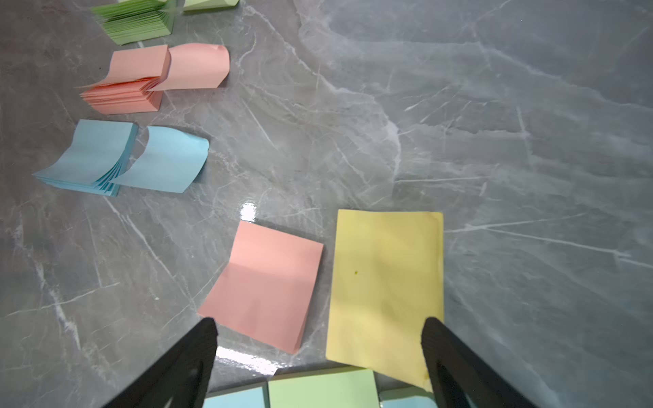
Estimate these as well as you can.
Q: The pink paper at (257, 301) width? No need to be exact.
A: 8 cm
Q: Depth check: which is nearer the camera, the blue page at (168, 165) or the green page at (338, 387)?
A: The green page
Q: From where this photo was taken, how far away is the pink paper at (257, 301)? No need to be exact.
A: 18 cm
